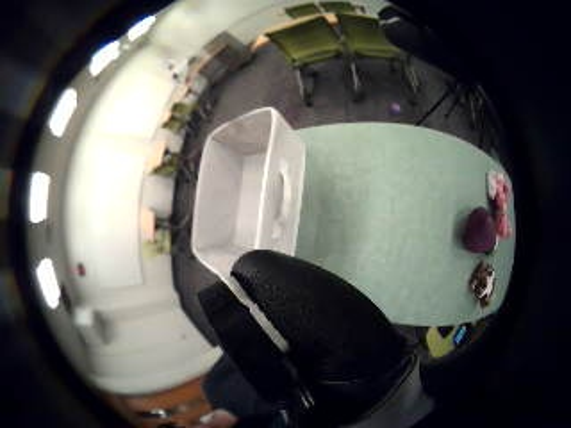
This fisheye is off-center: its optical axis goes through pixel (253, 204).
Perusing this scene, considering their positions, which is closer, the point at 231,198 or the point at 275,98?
the point at 231,198

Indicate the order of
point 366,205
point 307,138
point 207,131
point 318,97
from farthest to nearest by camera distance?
point 207,131
point 318,97
point 307,138
point 366,205

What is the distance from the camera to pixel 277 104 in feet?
4.75

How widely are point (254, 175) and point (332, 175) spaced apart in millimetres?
222

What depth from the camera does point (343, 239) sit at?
0.886ft

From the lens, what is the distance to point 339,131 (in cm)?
29.1

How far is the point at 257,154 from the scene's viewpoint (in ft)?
1.37

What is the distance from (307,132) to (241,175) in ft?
0.79

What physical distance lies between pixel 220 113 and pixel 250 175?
2.50 meters

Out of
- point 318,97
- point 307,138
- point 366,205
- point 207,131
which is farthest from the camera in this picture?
point 207,131

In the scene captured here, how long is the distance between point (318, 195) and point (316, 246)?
0.416 feet

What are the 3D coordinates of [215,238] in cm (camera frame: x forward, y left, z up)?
(39.3, 11.4, -9.8)

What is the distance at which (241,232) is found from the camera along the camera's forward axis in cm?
42.3

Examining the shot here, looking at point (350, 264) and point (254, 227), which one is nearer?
point (350, 264)

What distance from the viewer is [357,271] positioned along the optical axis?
0.24m

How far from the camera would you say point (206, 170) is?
0.36 metres

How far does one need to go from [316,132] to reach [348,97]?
4.089ft

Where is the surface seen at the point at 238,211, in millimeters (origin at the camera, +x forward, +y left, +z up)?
(440, 50, -20)

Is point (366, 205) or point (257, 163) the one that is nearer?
point (366, 205)

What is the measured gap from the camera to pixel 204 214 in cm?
36.6

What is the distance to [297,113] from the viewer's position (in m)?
1.27

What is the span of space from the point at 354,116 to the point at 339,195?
3.888 ft

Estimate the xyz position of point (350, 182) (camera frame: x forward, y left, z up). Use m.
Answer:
(0.271, -0.219, 0.050)
